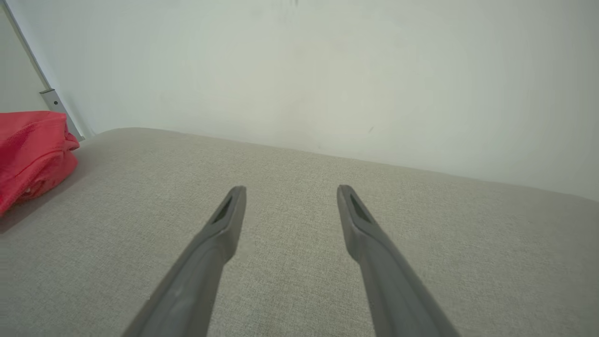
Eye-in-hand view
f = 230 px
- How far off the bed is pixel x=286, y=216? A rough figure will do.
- 0.00 metres
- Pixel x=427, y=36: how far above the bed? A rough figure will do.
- 0.17 metres
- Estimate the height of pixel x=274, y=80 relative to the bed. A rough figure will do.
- 0.07 metres
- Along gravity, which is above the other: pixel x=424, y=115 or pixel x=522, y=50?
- pixel x=522, y=50
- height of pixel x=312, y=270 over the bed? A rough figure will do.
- 0.00 metres
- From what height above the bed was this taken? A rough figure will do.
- 0.21 metres
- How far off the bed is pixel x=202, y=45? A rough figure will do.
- 0.14 metres
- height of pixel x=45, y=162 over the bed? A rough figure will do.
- 0.04 metres
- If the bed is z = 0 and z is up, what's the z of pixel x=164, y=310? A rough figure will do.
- 0.15 metres
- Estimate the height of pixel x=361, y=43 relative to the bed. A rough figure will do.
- 0.16 metres
